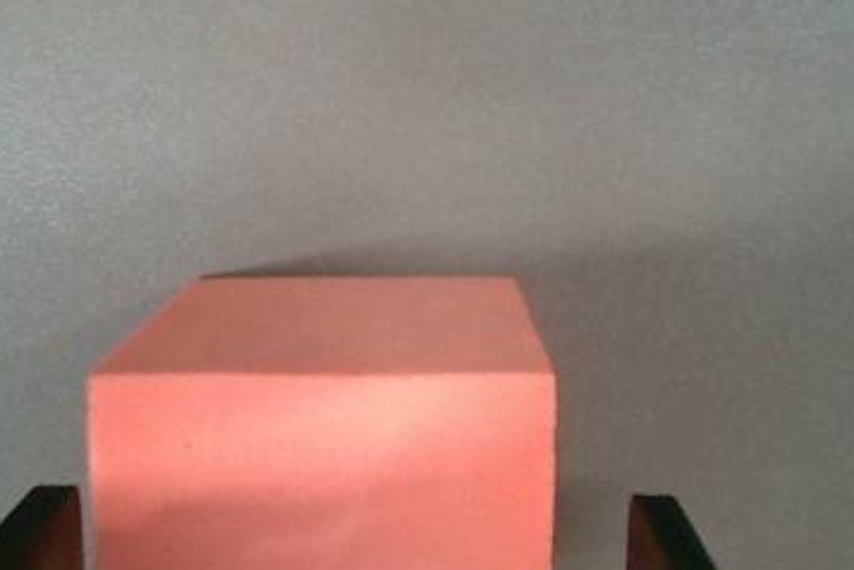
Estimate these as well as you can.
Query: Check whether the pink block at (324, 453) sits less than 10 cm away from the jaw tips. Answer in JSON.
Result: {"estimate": true}
